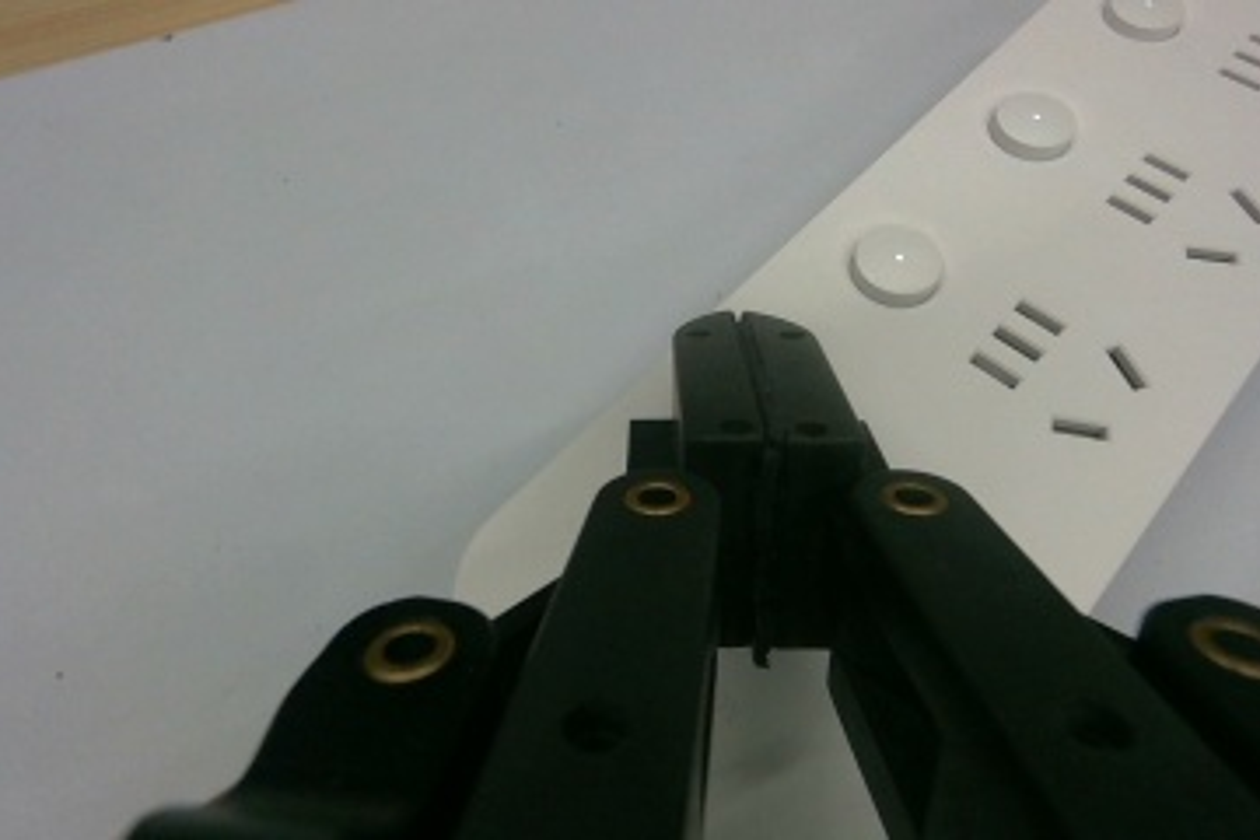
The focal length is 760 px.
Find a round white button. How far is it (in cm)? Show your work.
Location: (897, 264)
Edges: (852, 266), (943, 266)
Apparent size = 943 - 852 = 91 px
Real size ≈ 1.5 cm
Depth = focal length × real size / apparent size = 760 × 1.5 / 91 = 12.5 cm
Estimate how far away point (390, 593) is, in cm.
13.1
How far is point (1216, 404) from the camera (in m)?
0.109
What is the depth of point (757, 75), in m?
0.194
